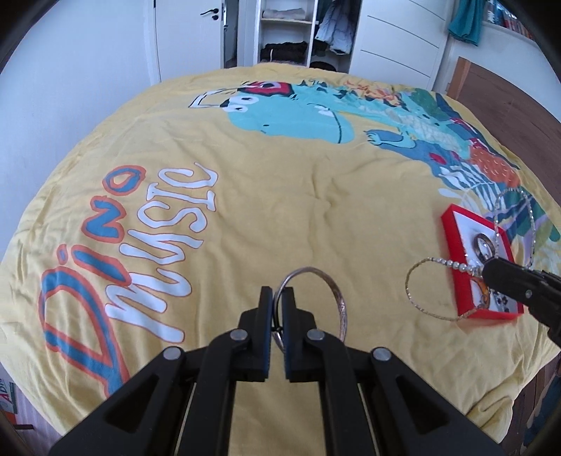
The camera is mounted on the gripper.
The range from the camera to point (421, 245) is 29 cm.
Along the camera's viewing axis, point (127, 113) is 54 cm out.
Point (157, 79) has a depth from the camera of 151 cm.
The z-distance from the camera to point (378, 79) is 113 cm.
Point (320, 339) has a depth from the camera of 7 cm.
